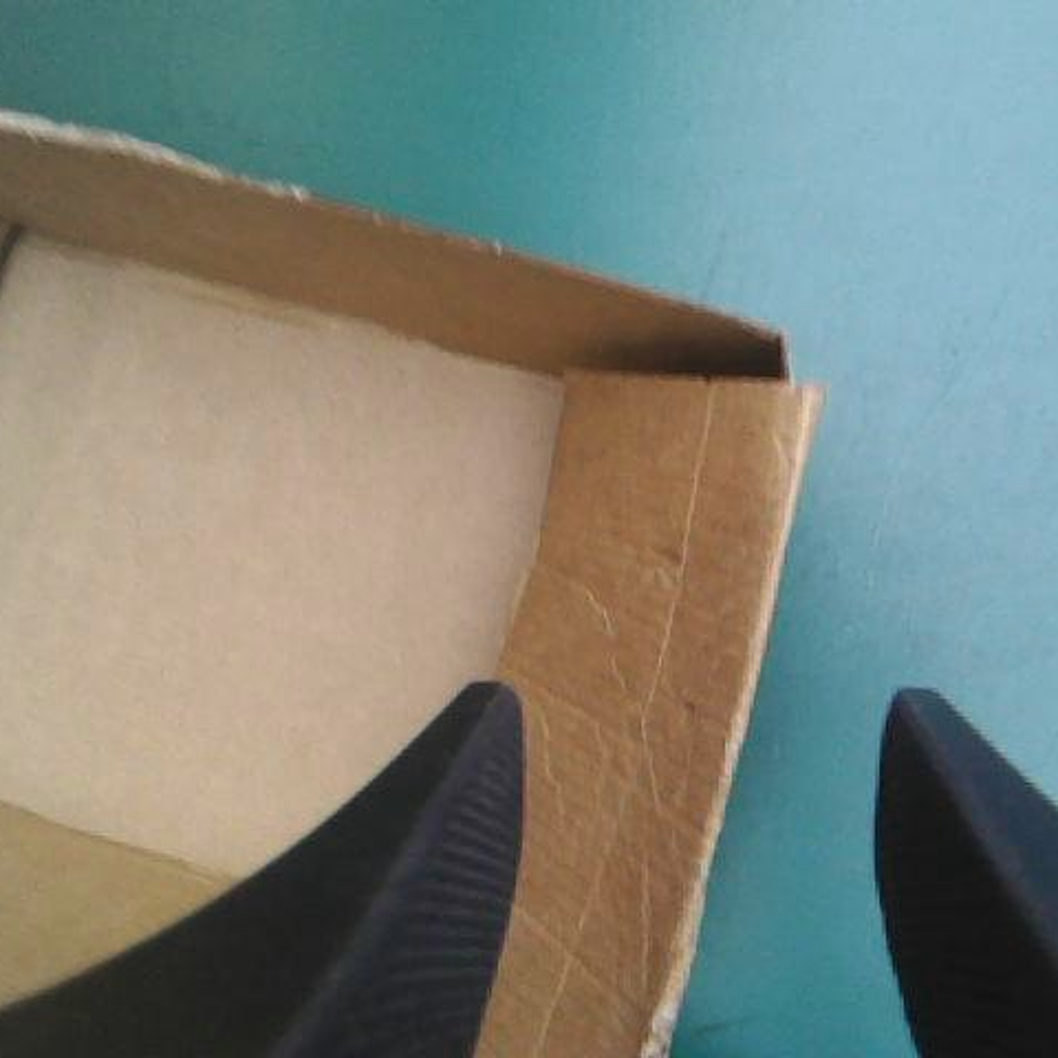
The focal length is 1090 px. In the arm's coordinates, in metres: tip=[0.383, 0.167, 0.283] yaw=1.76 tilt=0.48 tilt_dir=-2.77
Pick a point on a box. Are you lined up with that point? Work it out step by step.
Box: at (329, 463)
Going straight down, the gripper lands at: (753, 658)
Error right in the picture: about -0.129 m
Error up in the picture: about 0.056 m
Picture right, in the arm's axes = (cos(yaw), sin(yaw)) = (cos(1.76), sin(1.76)) = (-0.188, 0.982)
Picture up, in the arm's axes = (-sin(yaw), cos(yaw)) = (-0.982, -0.188)
Move = error right * picture right + error up * picture up = -0.129 * (-0.188, 0.982) + 0.056 * (-0.982, -0.188) = (-0.031, -0.137) m
New position = tip + move = (0.383, 0.167) + (-0.031, -0.137) = (0.352, 0.030) m
Distance to move = sqrt((-0.031)^2 + (-0.137)^2) = 0.140 m
Lined up (within 0.02 m)? 0.140 >= 0.02, so no
